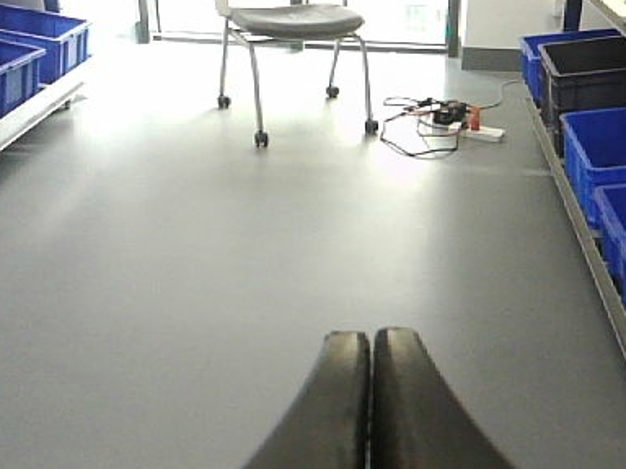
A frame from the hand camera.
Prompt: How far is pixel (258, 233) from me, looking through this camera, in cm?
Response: 234.5 cm

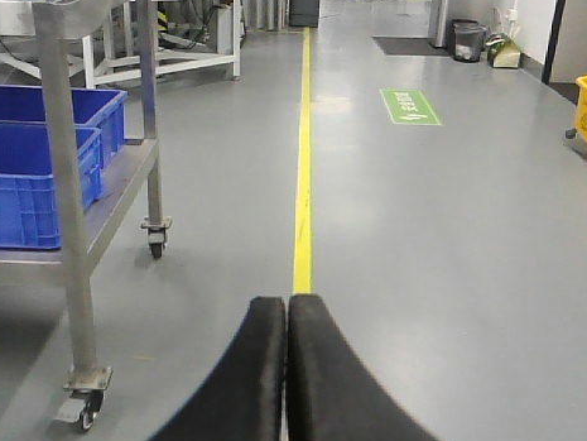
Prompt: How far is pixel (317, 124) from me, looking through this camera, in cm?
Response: 335.5 cm

